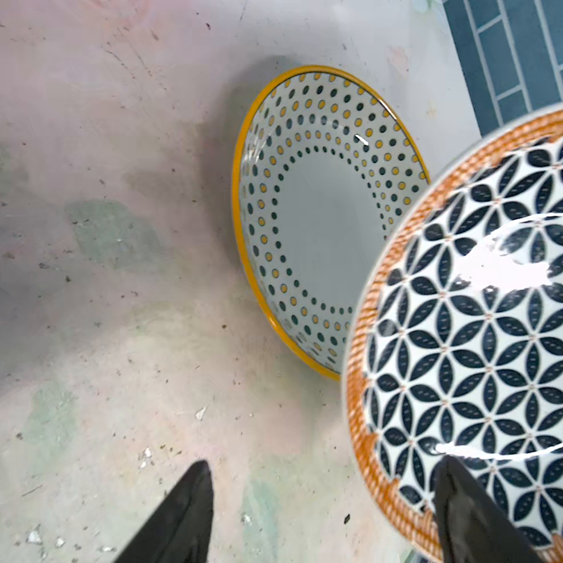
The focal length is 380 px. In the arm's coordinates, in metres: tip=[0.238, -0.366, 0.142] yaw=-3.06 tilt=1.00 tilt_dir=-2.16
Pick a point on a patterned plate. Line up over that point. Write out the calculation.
Patterned plate: at (524, 365)
Spot straight below the gripper: (141, 411)
Offset right in the picture ≈ 0.149 m
Offset up in the picture ≈ 0.017 m
Picture right, in the arm's axes = (cos(yaw), sin(yaw)) = (cos(-3.06), sin(-3.06)) = (-0.997, -0.082)
Picture up, in the arm's axes = (-sin(yaw), cos(yaw)) = (0.082, -0.997)
Move = offset right × picture right + offset up × picture up = 0.149 × (-0.997, -0.082) + 0.017 × (0.082, -0.997) = (-0.147, -0.029) m
New position = tip + move = (0.238, -0.366) + (-0.147, -0.029) = (0.091, -0.395) m
Distance to move = √((-0.147)² + (-0.029)²) = 0.150 m
Lined up before moving (within 0.02 m)? 0.150 ≥ 0.02, so no
